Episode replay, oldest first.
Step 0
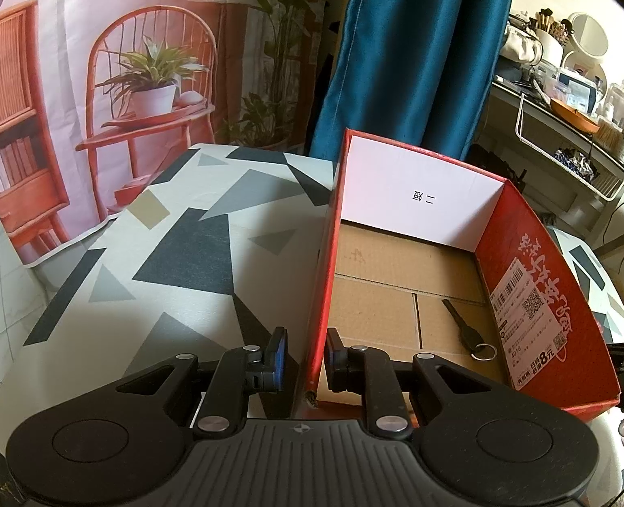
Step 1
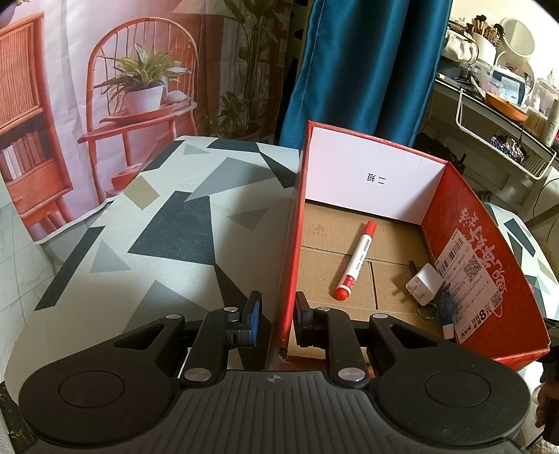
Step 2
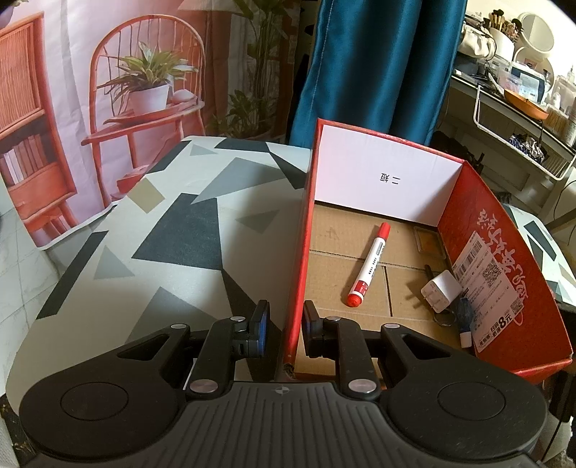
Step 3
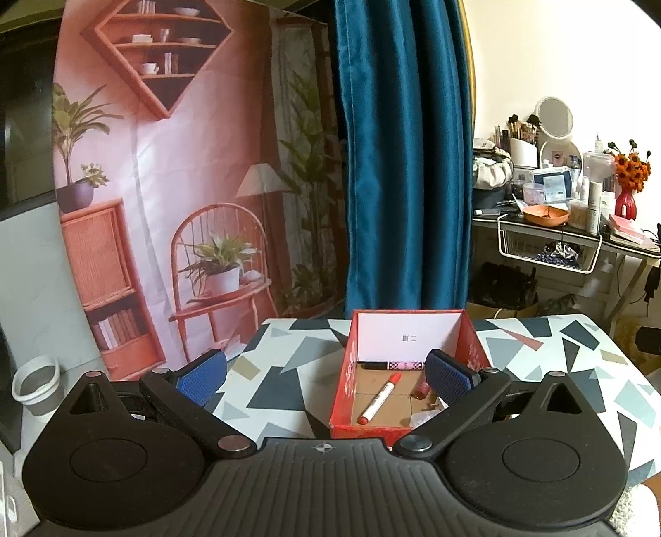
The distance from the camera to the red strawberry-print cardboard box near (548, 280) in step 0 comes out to 0.23 meters.
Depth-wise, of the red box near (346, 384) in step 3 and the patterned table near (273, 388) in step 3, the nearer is the red box.
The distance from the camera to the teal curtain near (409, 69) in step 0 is 0.43 meters.
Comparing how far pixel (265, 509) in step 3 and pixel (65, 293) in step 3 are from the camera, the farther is pixel (65, 293) in step 3.
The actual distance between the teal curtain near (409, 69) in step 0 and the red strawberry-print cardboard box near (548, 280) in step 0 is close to 0.40 meters.
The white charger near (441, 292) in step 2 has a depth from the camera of 0.26 meters.
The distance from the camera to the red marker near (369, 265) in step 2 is 0.30 meters.
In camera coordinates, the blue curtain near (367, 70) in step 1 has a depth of 0.42 meters.
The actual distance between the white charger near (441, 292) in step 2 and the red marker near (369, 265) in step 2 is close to 0.09 meters.
